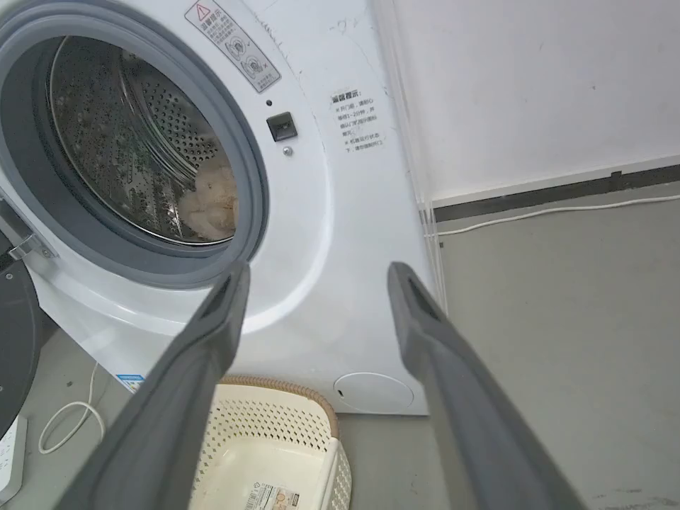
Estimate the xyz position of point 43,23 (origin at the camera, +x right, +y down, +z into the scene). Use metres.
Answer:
(-0.253, -0.199, 0.261)

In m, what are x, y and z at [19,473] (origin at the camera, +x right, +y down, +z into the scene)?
(-0.674, 0.465, 0.645)

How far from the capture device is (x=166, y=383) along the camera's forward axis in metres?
0.065

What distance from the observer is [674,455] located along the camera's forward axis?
428mm

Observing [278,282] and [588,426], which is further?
[588,426]

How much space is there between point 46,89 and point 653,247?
39.15 inches

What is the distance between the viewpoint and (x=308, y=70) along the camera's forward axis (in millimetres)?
248

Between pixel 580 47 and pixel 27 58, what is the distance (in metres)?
0.847

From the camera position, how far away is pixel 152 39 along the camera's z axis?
26.1cm

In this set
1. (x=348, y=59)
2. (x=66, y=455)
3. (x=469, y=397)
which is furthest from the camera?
(x=66, y=455)

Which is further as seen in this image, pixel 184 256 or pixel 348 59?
pixel 184 256

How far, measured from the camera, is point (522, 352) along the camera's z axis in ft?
1.940

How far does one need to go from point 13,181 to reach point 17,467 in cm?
67.1

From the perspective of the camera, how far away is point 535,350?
0.589m

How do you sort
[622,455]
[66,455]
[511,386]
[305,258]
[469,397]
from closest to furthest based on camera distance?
[469,397]
[305,258]
[622,455]
[511,386]
[66,455]

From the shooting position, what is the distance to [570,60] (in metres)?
0.666

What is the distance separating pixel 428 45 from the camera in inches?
26.84

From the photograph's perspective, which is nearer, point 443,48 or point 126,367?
point 126,367

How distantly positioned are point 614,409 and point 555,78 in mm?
586

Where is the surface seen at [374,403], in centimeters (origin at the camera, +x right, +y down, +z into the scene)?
(4.9, 21.9, 52.0)

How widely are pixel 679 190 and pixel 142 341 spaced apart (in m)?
1.072

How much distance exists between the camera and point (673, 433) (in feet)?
1.463

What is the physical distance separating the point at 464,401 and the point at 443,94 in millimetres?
781
